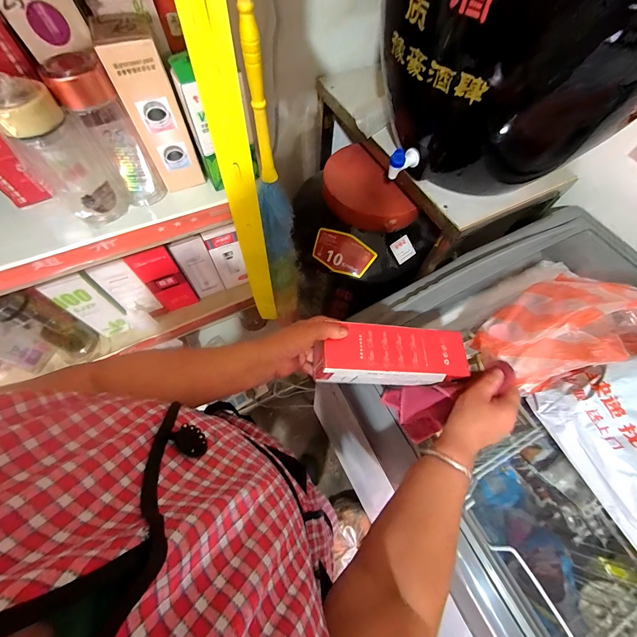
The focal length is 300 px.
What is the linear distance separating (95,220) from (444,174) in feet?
1.86

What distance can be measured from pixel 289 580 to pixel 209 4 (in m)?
0.43

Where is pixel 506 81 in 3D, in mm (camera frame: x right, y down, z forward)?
(254, -320, 400)

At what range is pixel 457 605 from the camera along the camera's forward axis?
0.85 meters

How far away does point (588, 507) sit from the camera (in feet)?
2.07

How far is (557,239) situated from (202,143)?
2.081 feet

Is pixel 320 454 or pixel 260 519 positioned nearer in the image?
pixel 260 519

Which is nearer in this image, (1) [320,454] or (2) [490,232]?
(2) [490,232]

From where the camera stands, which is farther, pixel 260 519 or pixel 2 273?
pixel 2 273

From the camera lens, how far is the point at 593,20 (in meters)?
0.33

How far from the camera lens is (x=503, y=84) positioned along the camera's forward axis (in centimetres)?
40.3

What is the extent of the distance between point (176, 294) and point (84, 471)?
53.8 centimetres

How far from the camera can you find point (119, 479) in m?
0.19

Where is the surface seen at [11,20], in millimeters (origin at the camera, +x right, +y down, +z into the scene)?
(-331, -321, 318)

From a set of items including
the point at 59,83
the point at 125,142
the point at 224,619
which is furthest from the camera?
the point at 125,142

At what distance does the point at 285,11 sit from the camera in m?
0.57

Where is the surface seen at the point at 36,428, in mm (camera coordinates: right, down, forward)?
(-176, 69, 184)

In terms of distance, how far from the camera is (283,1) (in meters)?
0.56

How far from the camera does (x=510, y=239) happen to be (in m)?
0.56

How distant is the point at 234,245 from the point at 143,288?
0.21 metres

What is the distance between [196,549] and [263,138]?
39.2 cm

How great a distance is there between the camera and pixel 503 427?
35.6 cm

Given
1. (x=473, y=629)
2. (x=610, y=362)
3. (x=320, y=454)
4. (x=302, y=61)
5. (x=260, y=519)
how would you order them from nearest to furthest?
(x=260, y=519)
(x=610, y=362)
(x=302, y=61)
(x=473, y=629)
(x=320, y=454)
